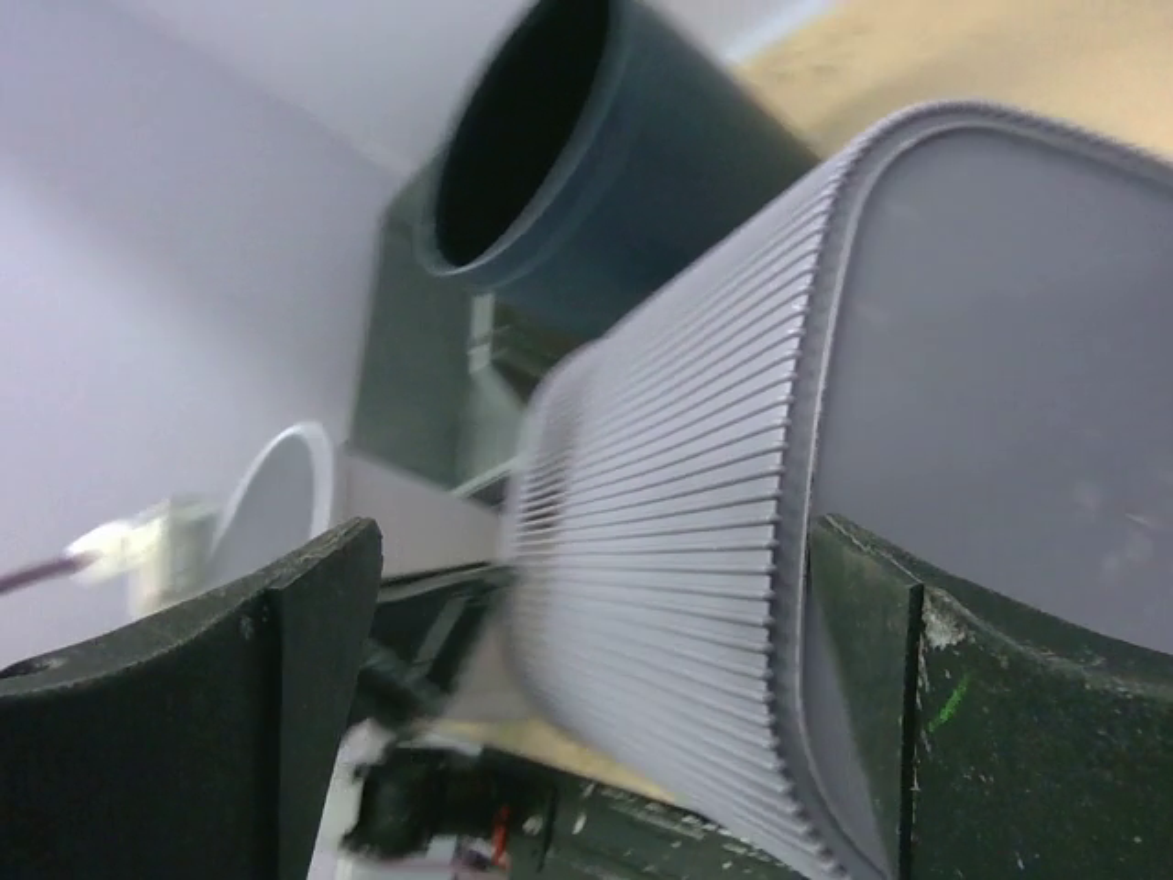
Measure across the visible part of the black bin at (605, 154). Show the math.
True span: about 19.0 cm
Edges: (492, 289), (702, 54)
Span in pixels = sqrt((702 - 492)^2 + (289 - 54)^2) = 315 px
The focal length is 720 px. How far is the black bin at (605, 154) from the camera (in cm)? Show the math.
Depth = focal length * true span / span in pixels = 720 * 19.0 / 315 = 43.4 cm
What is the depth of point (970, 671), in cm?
8.4
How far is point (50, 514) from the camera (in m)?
0.715
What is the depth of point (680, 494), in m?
0.221
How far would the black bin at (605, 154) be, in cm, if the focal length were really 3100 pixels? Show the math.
Depth = focal length * true span / span in pixels = 3100 * 19.0 / 315 = 187.0 cm
